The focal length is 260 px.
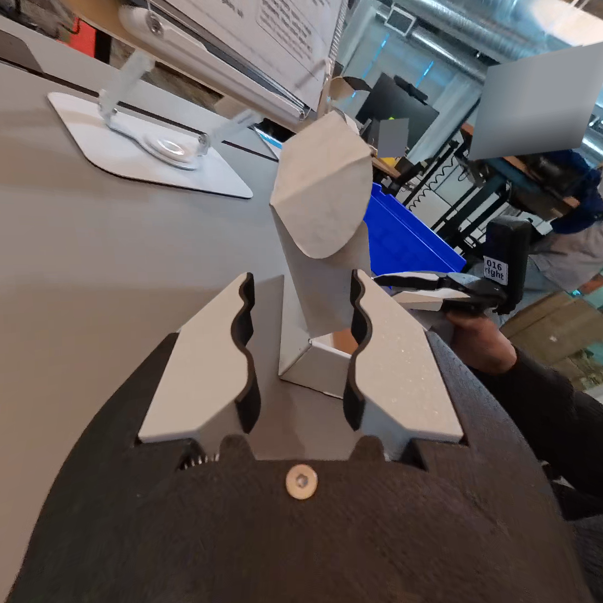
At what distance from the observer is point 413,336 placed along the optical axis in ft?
0.299

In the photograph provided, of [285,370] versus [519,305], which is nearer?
[285,370]

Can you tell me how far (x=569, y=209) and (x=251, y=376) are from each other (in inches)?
76.60

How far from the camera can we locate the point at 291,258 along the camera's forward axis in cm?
14.7

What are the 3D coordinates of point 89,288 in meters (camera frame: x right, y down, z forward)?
(-0.149, -0.009, 0.187)

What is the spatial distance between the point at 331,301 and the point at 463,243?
9.325 ft

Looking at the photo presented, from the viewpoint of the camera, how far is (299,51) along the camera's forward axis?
32.0cm

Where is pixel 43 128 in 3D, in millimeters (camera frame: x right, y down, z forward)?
(-265, -178, 276)

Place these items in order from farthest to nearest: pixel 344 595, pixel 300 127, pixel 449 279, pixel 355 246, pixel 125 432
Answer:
pixel 300 127 > pixel 449 279 > pixel 355 246 > pixel 125 432 > pixel 344 595

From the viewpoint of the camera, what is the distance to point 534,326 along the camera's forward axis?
3526 millimetres

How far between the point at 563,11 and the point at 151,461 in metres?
5.532

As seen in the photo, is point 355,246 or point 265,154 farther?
point 265,154

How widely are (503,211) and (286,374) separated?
11.732 feet

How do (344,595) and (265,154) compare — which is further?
(265,154)

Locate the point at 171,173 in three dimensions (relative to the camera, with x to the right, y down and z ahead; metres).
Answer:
(-0.168, -0.167, 0.345)

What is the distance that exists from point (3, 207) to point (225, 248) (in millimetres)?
170

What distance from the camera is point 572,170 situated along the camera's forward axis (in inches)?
48.82

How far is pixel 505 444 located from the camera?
5.9 cm

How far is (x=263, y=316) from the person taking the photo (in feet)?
0.864

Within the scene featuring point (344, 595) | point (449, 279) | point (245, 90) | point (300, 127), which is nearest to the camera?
point (344, 595)

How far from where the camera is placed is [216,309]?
105 mm

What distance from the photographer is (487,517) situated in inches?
1.87

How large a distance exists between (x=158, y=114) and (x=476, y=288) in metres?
0.577
